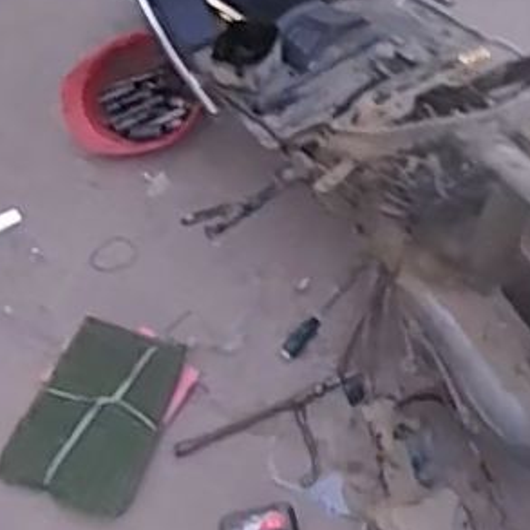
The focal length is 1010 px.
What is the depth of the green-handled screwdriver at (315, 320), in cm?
175.4
